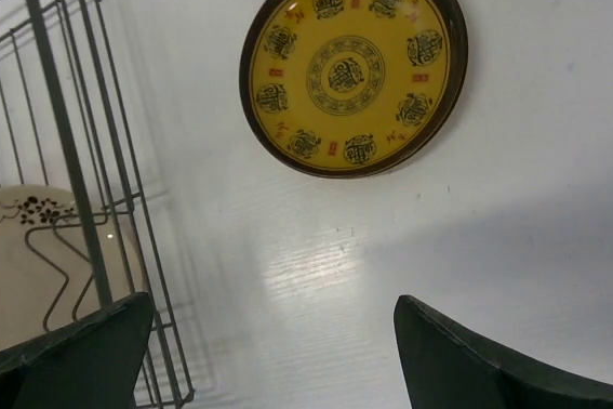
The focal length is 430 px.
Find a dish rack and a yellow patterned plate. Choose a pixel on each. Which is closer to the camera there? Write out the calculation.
Dish rack: at (48, 68), depth ≈ 26.7 cm
Yellow patterned plate: at (350, 77), depth ≈ 29.5 cm
Compare the depths: 26.7 < 29.5
Answer: dish rack
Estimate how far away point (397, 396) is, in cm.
30.0
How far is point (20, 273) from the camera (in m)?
0.30
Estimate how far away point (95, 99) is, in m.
0.38
